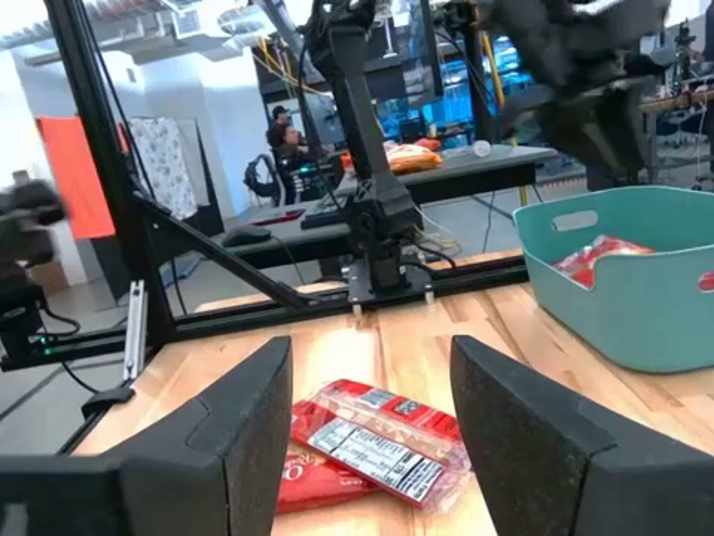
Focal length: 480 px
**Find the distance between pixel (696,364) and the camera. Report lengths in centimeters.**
42.2 centimeters

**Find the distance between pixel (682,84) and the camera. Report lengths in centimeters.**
368.4 centimeters

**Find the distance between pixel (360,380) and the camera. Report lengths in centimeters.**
52.2 centimeters

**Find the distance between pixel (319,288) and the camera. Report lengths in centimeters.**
83.2 centimeters

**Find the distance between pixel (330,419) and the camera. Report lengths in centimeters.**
44.5 centimeters

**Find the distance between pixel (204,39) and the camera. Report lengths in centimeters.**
471.0 centimeters

